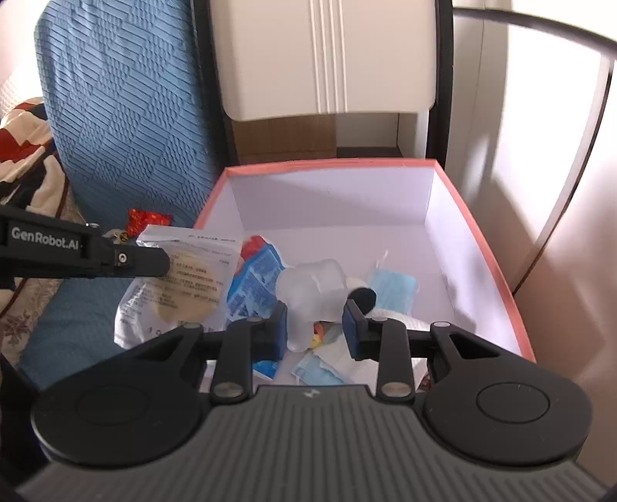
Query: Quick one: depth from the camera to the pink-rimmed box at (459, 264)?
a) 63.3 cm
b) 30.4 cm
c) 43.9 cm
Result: b)
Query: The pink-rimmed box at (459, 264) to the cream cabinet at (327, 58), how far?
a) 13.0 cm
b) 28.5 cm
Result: b)
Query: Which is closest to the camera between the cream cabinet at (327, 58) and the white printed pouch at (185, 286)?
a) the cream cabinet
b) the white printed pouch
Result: b)
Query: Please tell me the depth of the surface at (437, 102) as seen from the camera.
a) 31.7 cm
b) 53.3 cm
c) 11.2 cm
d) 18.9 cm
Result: a)
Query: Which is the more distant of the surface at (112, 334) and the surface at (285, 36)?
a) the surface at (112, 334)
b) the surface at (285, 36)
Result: a)
